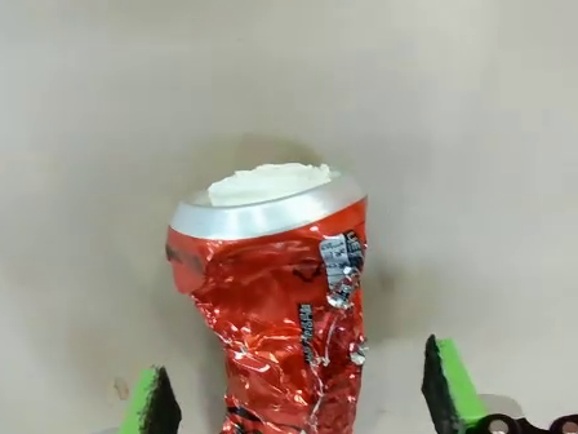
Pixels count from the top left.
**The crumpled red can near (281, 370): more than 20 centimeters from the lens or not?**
no

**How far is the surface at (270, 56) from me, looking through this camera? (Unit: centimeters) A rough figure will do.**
14 centimeters

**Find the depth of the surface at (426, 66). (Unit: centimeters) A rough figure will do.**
15 centimeters

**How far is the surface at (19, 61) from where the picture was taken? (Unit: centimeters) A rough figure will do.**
13 centimeters

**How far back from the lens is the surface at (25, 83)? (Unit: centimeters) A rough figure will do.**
13 centimeters

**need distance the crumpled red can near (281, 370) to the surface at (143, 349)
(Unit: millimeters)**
61 millimeters

